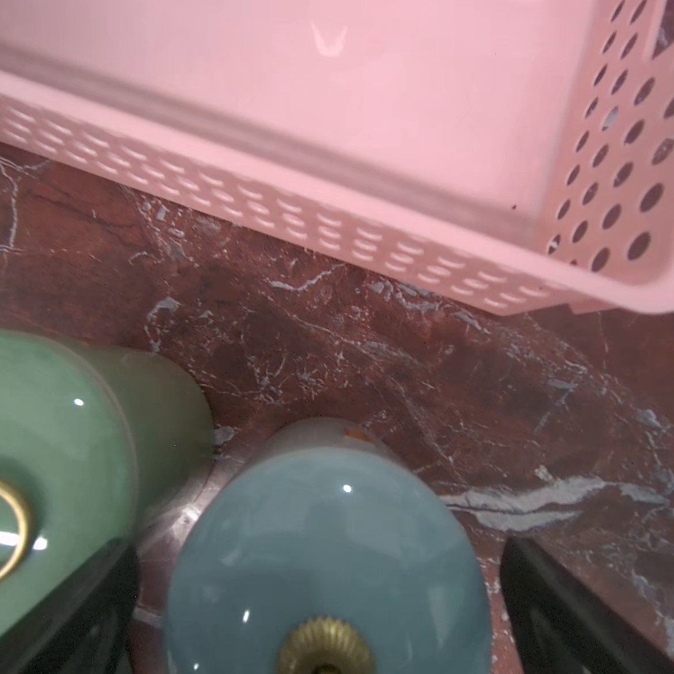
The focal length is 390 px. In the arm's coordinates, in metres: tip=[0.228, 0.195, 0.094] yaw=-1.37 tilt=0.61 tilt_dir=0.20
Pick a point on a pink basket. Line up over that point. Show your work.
Pink basket: at (504, 127)
Where the gripper would land: (319, 558)
Error right in the picture: about 0.090 m
Error up in the picture: about 0.160 m
Picture right, in the arm's axes = (cos(yaw), sin(yaw)) = (cos(-1.37), sin(-1.37)) = (0.199, -0.980)
Picture up, in the arm's axes = (-sin(yaw), cos(yaw)) = (0.980, 0.199)
Move = error right * picture right + error up * picture up = 0.090 * (0.199, -0.980) + 0.160 * (0.980, 0.199) = (0.175, -0.056) m
Goal = tip + move = (0.228, 0.195) + (0.175, -0.056) = (0.403, 0.139) m
Length of the move = sqrt(0.175^2 + (-0.056)^2) = 0.184 m
Lined up to begin with (within 0.02 m)? 0.184 >= 0.02, so no
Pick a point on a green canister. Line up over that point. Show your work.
Green canister: at (19, 447)
Where the gripper would land: (319, 558)
Error right in the picture: about -0.071 m
Error up in the picture: about 0.026 m
Picture right, in the arm's axes = (cos(yaw), sin(yaw)) = (cos(-1.37), sin(-1.37)) = (0.199, -0.980)
Picture up, in the arm's axes = (-sin(yaw), cos(yaw)) = (0.980, 0.199)
Move = error right * picture right + error up * picture up = -0.071 * (0.199, -0.980) + 0.026 * (0.980, 0.199) = (0.011, 0.075) m
Goal = tip + move = (0.228, 0.195) + (0.011, 0.075) = (0.239, 0.270) m
Length of the move = sqrt(0.011^2 + 0.075^2) = 0.076 m
Lined up to begin with (within 0.02 m)? 0.076 >= 0.02, so no
